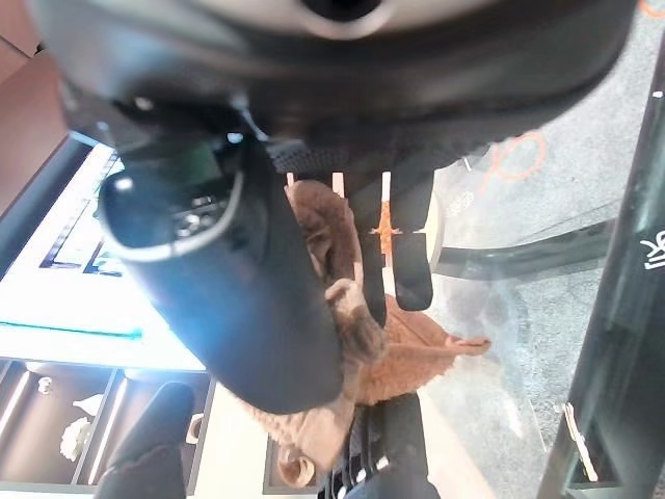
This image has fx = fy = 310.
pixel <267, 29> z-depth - 4.4 centimeters
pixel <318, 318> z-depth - 8.8 centimeters
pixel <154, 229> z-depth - 5.7 centimeters
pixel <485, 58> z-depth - 4.7 centimeters
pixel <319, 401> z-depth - 9.8 centimeters
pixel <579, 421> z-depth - 25.7 centimeters
